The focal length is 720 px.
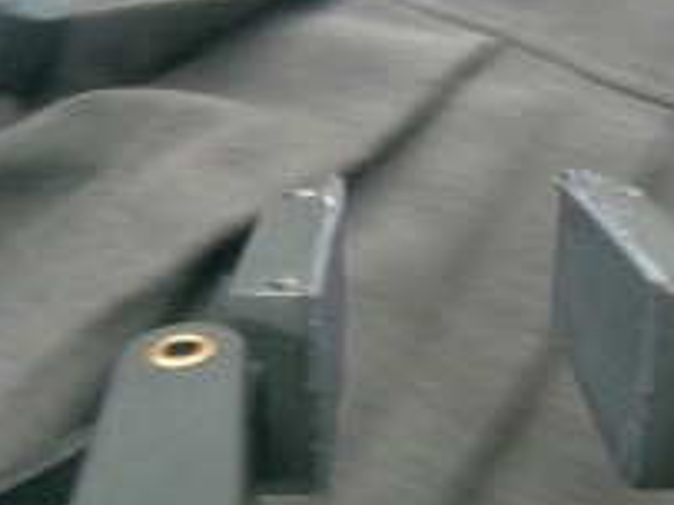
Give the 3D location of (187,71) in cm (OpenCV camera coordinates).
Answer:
(-4.3, -5.3, 21.4)

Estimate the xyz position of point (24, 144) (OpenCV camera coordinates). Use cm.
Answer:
(-7.7, -2.7, 18.7)

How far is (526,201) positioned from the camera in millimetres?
166

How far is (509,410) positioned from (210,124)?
0.349 ft

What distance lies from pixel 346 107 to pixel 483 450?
0.096 metres

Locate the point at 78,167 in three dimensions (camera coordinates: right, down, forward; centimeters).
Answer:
(-6.5, -2.1, 18.9)

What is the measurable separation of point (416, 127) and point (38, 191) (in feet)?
0.317

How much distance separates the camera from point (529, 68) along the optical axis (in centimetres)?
18.8

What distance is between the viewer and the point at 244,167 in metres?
0.182

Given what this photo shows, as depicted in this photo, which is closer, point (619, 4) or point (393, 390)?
point (393, 390)

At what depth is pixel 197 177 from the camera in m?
0.182

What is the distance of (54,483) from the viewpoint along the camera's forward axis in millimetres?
69

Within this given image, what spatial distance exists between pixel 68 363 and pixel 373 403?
0.218ft

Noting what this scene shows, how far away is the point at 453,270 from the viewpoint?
160mm

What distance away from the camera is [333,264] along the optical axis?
90 mm

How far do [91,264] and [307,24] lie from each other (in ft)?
0.314

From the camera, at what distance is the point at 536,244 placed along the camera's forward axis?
160 millimetres

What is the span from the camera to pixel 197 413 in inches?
2.58

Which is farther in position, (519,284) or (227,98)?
(227,98)

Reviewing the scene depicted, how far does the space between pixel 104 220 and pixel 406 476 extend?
0.095m
